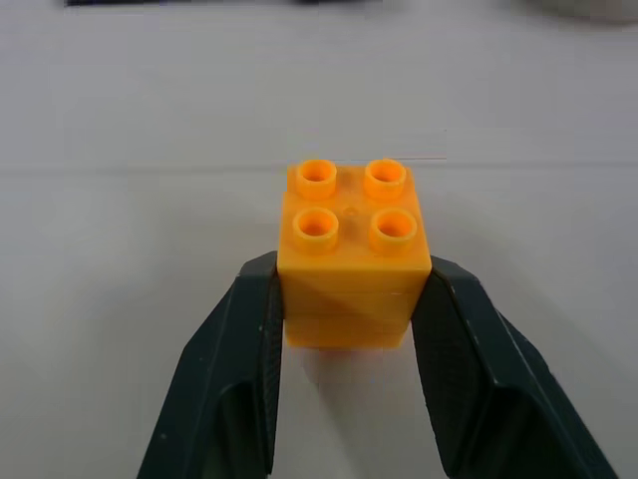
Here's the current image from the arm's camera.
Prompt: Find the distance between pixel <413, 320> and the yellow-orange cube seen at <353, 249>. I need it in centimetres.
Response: 2.4 centimetres

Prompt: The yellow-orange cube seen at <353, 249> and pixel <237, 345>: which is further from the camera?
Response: the yellow-orange cube seen at <353, 249>

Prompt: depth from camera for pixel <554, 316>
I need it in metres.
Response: 0.113 metres

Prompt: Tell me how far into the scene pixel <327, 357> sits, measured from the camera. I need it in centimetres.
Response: 9.6 centimetres

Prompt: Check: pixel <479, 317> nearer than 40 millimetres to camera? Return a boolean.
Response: false

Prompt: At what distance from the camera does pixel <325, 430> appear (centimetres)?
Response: 8.8 centimetres

